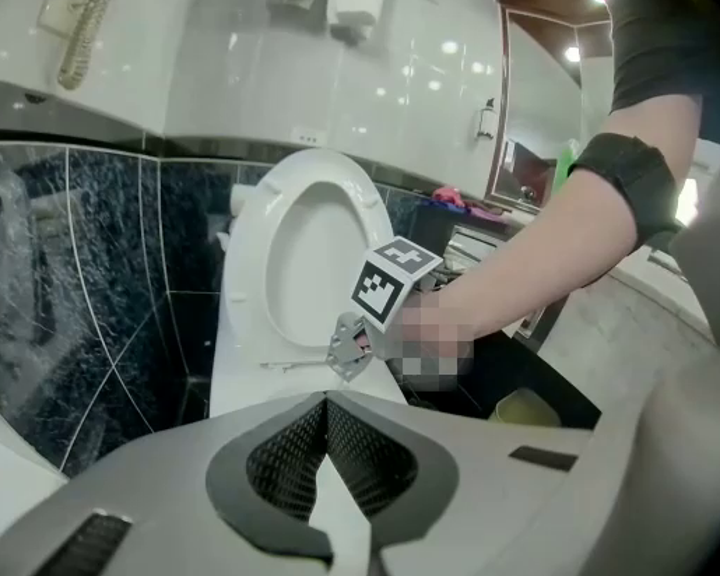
distance from camera to the spot at pixel (197, 371) = 67.0 cm
distance from camera to the spot at pixel (361, 276) = 23.4 cm
distance from camera to the spot at pixel (305, 330) = 44.8 cm
distance from camera to the spot at pixel (441, 346) = 22.8 cm
